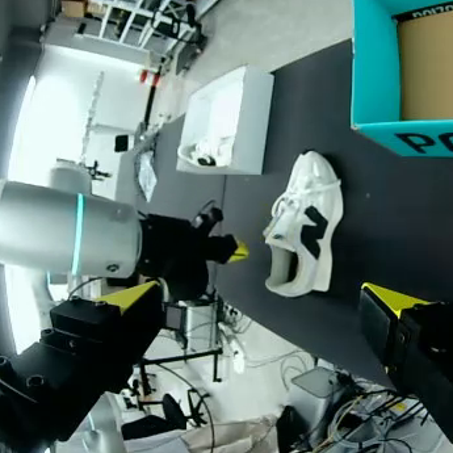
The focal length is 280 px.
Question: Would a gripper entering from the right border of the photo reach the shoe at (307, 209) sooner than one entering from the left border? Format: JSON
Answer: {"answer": "yes"}

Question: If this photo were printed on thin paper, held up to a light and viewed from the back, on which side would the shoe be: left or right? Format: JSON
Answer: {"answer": "left"}

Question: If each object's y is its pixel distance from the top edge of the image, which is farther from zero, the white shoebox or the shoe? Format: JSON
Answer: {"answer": "the shoe"}

